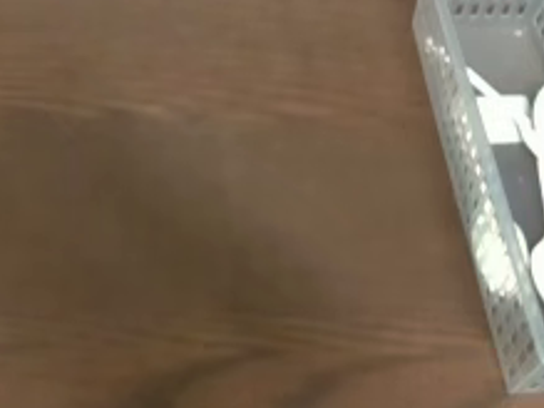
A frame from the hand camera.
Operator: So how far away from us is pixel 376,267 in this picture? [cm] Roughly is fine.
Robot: The image puts pixel 376,267 at a depth of 57 centimetres.
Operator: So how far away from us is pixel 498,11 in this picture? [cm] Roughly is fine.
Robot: The image puts pixel 498,11 at a depth of 68 centimetres.
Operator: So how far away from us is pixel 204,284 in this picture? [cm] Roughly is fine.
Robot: The image puts pixel 204,284 at a depth of 55 centimetres.
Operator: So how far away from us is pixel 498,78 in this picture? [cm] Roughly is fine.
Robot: The image puts pixel 498,78 at a depth of 66 centimetres.
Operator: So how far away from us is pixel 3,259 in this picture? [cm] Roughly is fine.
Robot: The image puts pixel 3,259 at a depth of 54 centimetres.
